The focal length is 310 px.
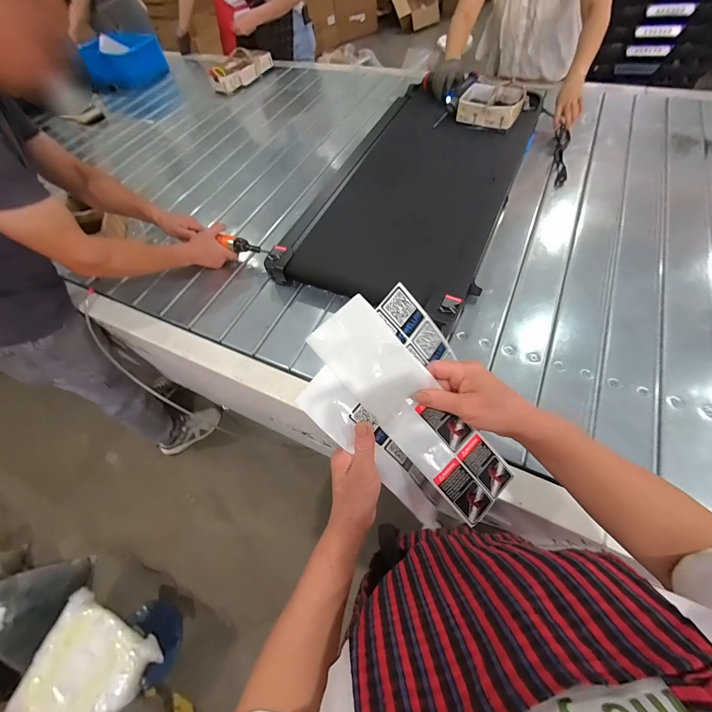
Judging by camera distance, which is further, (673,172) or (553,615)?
(673,172)

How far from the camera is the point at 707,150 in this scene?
3.307 ft

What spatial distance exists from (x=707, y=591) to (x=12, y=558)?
1953 millimetres

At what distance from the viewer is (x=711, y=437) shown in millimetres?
570

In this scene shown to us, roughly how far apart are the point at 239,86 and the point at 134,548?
2.174 metres

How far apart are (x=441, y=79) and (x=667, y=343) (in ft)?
3.630

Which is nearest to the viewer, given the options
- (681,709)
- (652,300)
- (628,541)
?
(681,709)

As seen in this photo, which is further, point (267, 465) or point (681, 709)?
point (267, 465)

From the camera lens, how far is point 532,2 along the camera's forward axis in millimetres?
1125

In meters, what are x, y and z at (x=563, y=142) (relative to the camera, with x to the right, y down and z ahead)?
(0.723, -0.744, 1.094)

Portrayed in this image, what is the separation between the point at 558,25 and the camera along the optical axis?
1.243 m

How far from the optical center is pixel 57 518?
1360mm

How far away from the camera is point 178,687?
39.76 inches

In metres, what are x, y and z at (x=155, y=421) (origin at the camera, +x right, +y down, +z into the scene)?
(-0.745, 0.242, 1.167)

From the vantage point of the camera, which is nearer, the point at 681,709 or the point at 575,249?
the point at 681,709

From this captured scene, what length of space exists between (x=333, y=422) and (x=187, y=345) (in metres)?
0.594

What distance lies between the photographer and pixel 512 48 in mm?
1268

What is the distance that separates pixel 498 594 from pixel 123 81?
2.766 metres

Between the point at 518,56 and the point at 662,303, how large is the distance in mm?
1246

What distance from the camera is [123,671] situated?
81.7cm

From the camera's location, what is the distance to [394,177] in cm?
105.6

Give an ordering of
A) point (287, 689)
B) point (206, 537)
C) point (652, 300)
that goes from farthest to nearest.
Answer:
point (206, 537), point (652, 300), point (287, 689)

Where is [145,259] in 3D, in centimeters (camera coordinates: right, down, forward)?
(-49.3, -22.5, 73.7)
